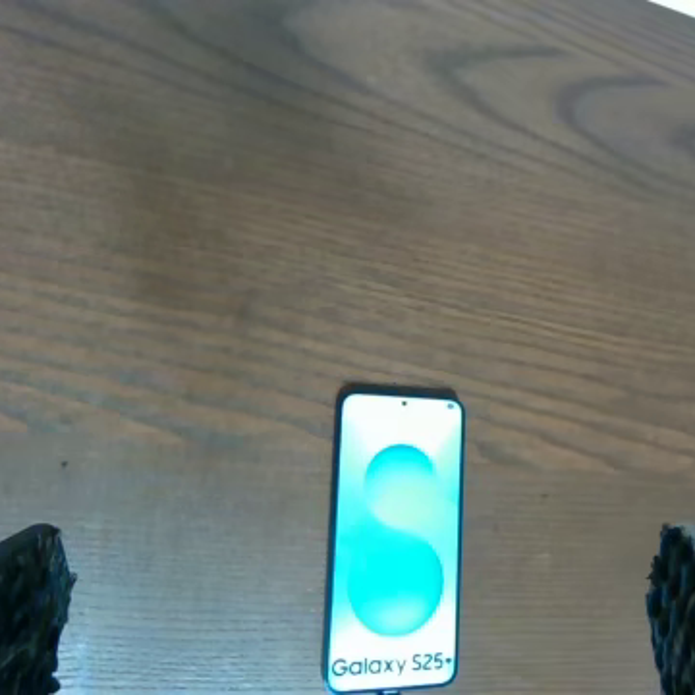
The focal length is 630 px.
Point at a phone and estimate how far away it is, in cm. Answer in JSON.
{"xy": [398, 441], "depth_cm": 34.9}
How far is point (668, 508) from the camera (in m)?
0.41
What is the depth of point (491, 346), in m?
0.38
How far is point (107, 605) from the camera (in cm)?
29.7
